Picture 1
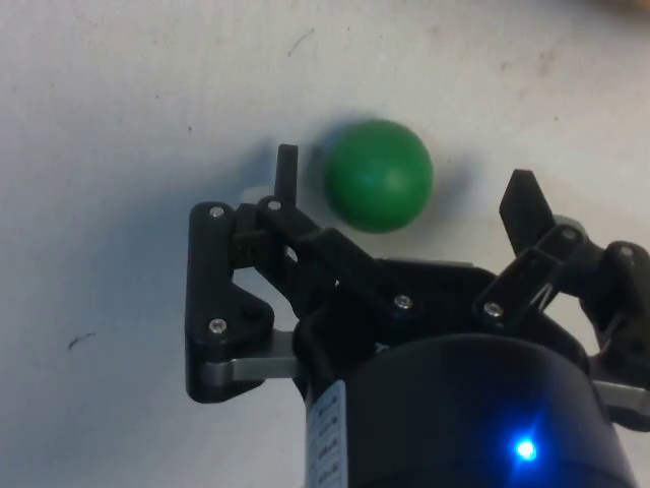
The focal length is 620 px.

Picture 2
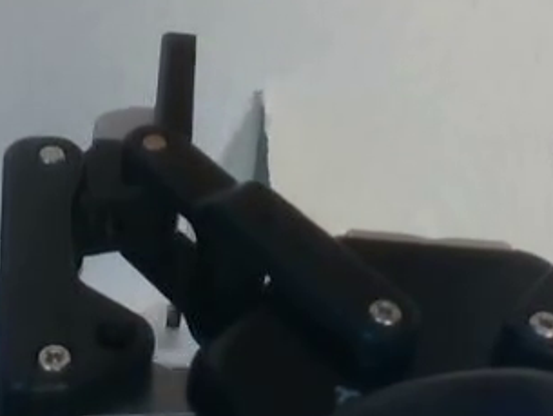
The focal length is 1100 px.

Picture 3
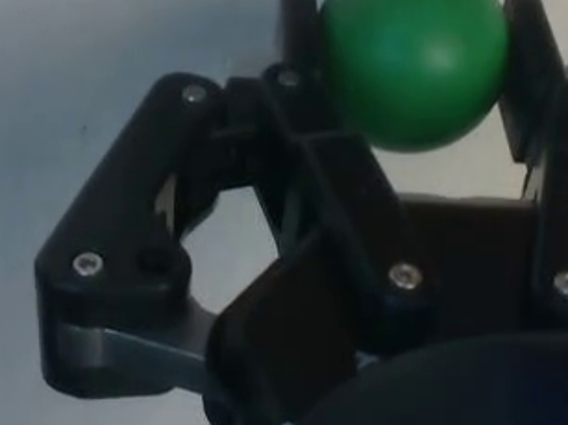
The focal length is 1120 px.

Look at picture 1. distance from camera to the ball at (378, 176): 225 millimeters
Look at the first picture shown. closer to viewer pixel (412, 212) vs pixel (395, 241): pixel (412, 212)
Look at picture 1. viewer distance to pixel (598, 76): 254 millimeters
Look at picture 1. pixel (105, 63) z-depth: 224 millimeters
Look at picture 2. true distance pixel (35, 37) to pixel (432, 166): 208 millimeters
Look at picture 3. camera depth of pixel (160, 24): 316 millimeters
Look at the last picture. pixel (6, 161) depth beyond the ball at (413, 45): 140 millimeters
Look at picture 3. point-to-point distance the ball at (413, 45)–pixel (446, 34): 6 millimeters
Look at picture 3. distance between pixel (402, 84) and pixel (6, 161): 174 millimeters
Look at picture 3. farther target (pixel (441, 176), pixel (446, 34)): pixel (441, 176)
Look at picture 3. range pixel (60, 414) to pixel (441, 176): 159 millimeters
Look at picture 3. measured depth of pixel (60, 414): 398 millimeters
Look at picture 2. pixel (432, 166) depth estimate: 568 millimeters
